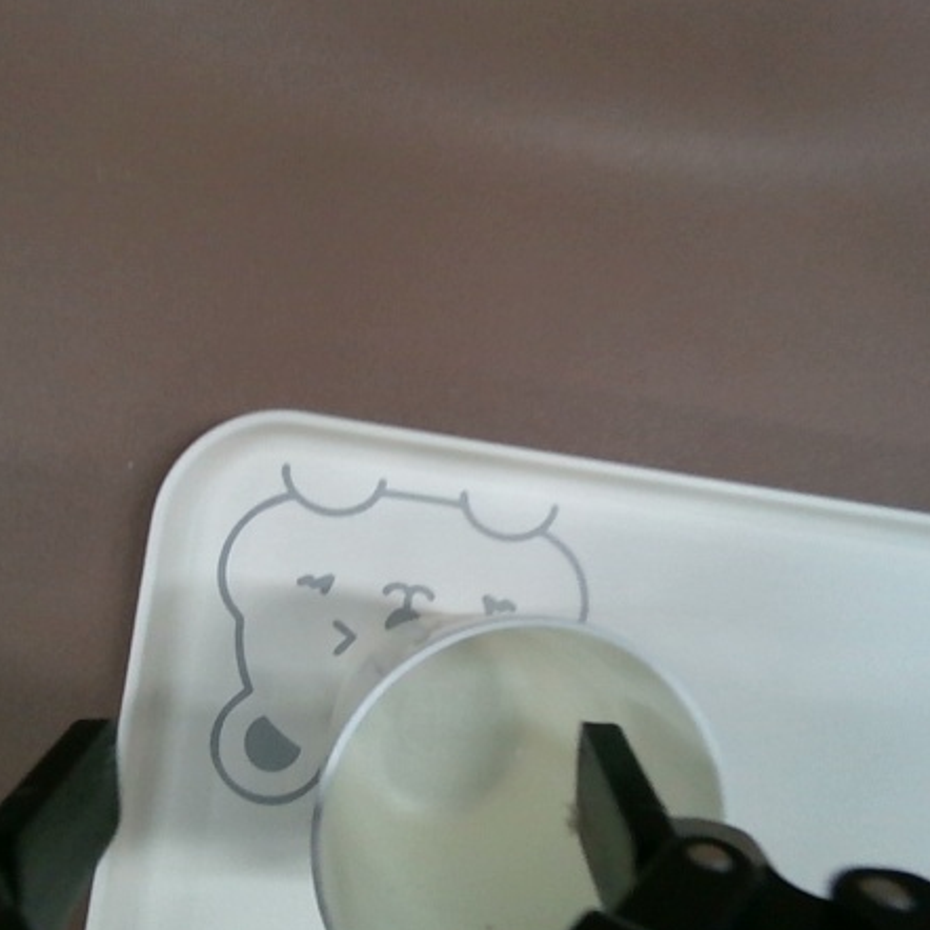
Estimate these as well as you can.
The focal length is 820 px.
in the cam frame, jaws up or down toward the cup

down

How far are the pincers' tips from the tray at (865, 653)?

169 millimetres

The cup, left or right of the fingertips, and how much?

22 millimetres to the right

